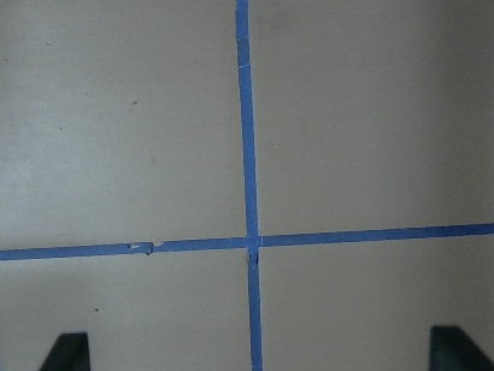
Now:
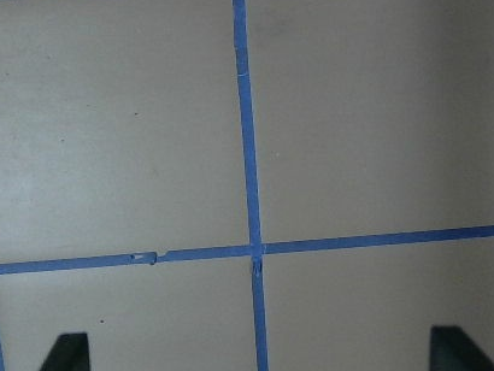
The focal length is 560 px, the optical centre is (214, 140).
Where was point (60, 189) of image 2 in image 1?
[58, 177]
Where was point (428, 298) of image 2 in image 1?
[423, 294]
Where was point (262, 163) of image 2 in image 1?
[260, 155]
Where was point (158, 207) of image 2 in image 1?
[155, 197]
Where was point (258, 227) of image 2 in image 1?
[255, 219]
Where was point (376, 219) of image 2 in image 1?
[374, 214]
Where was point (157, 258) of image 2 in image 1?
[153, 248]
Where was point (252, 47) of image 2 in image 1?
[253, 38]
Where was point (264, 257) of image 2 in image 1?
[260, 249]
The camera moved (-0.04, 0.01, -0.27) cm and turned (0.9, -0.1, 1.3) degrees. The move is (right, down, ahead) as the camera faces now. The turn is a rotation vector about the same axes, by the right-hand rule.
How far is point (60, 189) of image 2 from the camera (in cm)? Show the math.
In image 1: (58, 177)
Lens distortion: small
Corrected for the turn = (58, 177) rotated by (-0.9, 0.1, -1.3) degrees = (60, 189)
Shift in x = 60 − 60 = 0 px, too small to triangulate
Depth ≈ 48.9 cm
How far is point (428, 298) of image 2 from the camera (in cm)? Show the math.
In image 1: (423, 294)
Lens distortion: small
Corrected for the turn = (423, 294) rotated by (-0.9, 0.1, -1.3) degrees = (429, 299)
Shift in x = 429 − 428 = 1 px, too small to triangulate
Depth ≈ 50.5 cm
